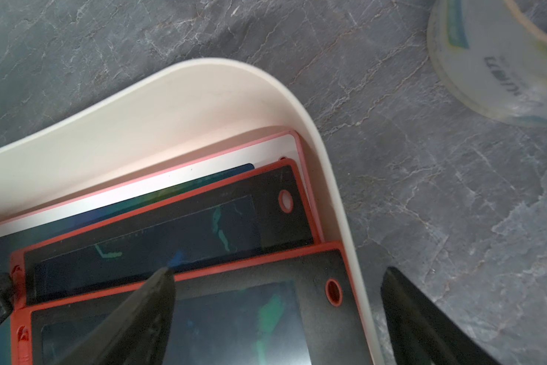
Operator: To reach the tape roll, which way would the tablet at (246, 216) need to slide across the image, right or left?
Robot: right
Operator: Down or up: in the picture, where is the tablet compared with the tape roll?
Robot: down
Operator: would the gripper's fingertips end up short of the tablet after going 10 centimeters forward? Yes or no?
Robot: no
